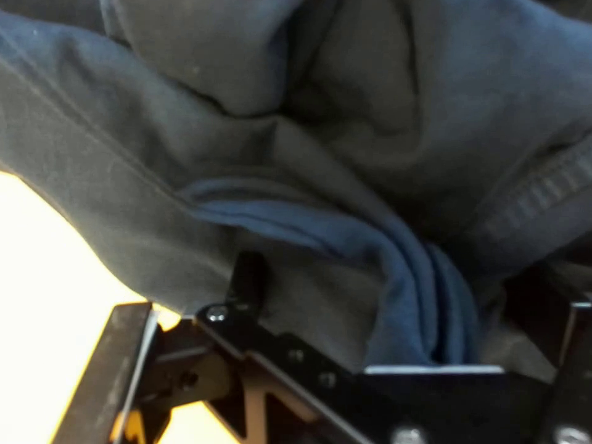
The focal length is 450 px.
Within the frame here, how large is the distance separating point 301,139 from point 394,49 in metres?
0.038

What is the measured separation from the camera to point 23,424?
23.2 cm

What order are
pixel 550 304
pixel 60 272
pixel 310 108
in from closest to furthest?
pixel 550 304 < pixel 310 108 < pixel 60 272

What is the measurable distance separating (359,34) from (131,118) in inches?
3.06

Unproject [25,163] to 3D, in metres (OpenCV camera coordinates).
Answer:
(-0.093, -0.020, 0.158)

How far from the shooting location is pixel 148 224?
156mm

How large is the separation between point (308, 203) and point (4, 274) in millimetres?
141

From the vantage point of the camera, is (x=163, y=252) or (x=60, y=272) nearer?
(x=163, y=252)

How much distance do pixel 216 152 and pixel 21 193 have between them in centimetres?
8.7

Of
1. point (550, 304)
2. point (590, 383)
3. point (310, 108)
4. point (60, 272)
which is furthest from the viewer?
point (60, 272)

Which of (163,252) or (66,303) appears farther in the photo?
(66,303)

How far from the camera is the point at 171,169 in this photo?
0.497 ft

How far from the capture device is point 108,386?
8.9 centimetres

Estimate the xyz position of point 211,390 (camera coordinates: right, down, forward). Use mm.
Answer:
(-21, 42, 112)

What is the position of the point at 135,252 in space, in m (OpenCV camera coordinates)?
(-0.057, 0.011, 0.162)

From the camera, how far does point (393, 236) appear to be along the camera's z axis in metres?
0.136

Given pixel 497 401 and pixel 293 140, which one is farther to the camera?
pixel 293 140

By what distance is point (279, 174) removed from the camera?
14.7cm

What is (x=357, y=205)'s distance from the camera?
13.9cm

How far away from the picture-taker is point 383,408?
7.7cm

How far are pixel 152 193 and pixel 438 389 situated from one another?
10.8 centimetres

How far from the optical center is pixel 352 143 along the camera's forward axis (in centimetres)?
14.3

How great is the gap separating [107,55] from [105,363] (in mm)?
99
